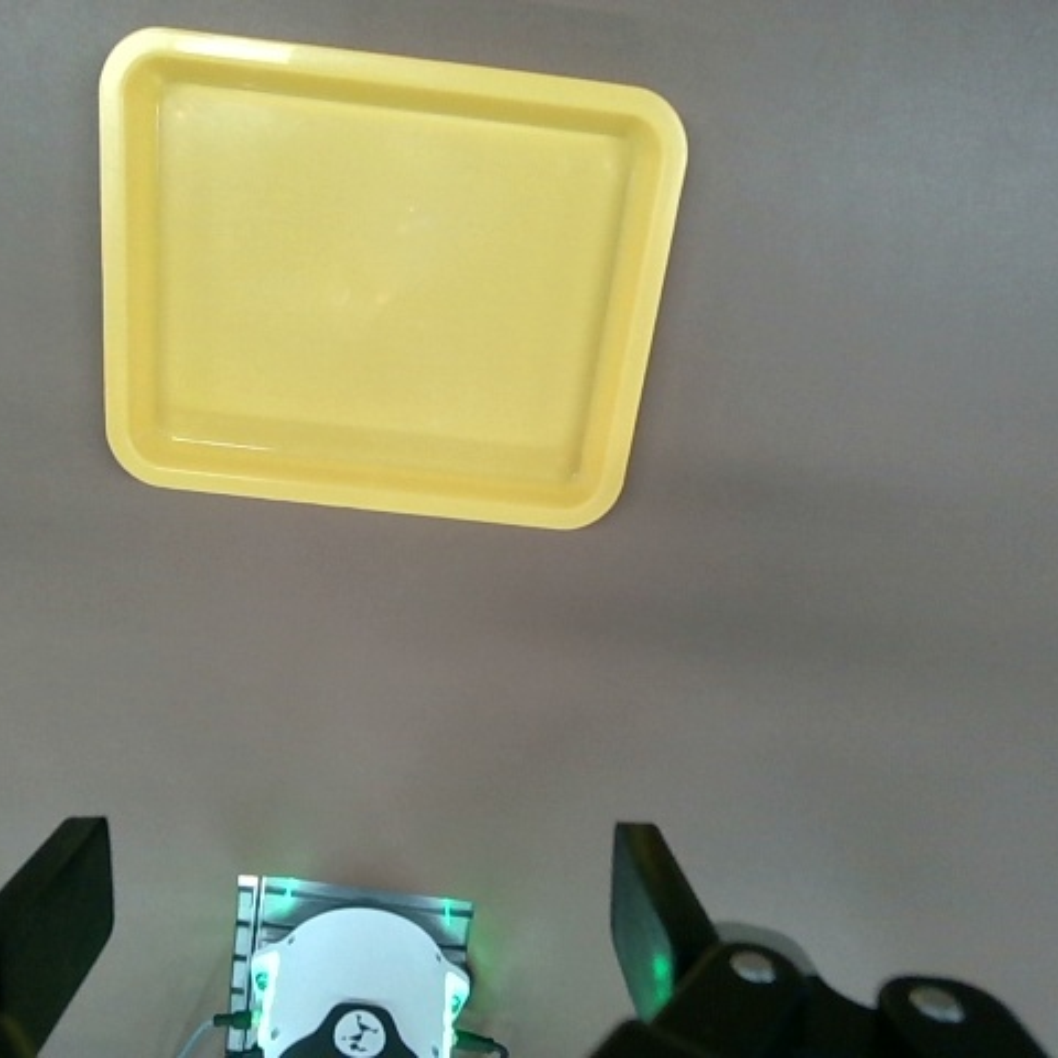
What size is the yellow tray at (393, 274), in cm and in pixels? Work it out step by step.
Actual span ≈ 33.5 cm
Edge pixels: (102, 250), (656, 315)
Apparent span = √((656 - 102)² + (315 - 250)²) = 558 px
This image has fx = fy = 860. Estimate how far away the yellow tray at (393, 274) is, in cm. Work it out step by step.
Distance = focal length · actual span / apparent span = 860 · 33.5 / 558 = 51.6 cm
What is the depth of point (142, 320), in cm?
53.4
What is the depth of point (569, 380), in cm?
55.6
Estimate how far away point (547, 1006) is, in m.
0.75
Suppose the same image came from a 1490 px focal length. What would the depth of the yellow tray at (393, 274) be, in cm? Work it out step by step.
Distance = focal length · actual span / apparent span = 1490 · 33.5 / 558 = 89.5 cm
